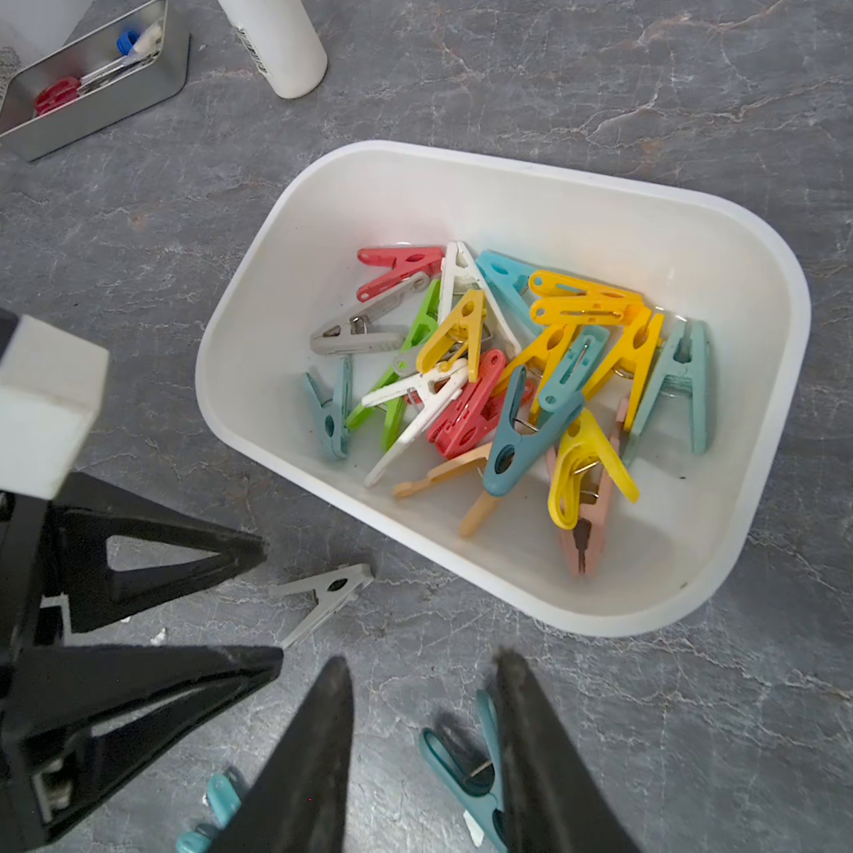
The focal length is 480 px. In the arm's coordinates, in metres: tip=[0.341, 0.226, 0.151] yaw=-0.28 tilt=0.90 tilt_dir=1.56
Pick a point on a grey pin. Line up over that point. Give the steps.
Grey pin: pixel (323, 593)
Spot straight below the gripper: (511, 656)
Gap right in the picture ≈ -0.096 m
Gap up in the picture ≈ 0.026 m
Picture right, in the arm's axes = (cos(yaw), sin(yaw)) = (cos(-0.28), sin(-0.28)) = (0.961, -0.276)
Picture up, in the arm's axes = (-sin(yaw), cos(yaw)) = (0.276, 0.961)
Move = gap right * picture right + gap up * picture up = -0.096 * (0.961, -0.276) + 0.026 * (0.276, 0.961) = (-0.085, 0.051) m
Target = tip + move = (0.341, 0.226) + (-0.085, 0.051) = (0.256, 0.277) m
Distance to move = sqrt((-0.085)^2 + 0.051^2) = 0.099 m
Lined up before moving (within 0.02 m)? 0.099 >= 0.02, so no
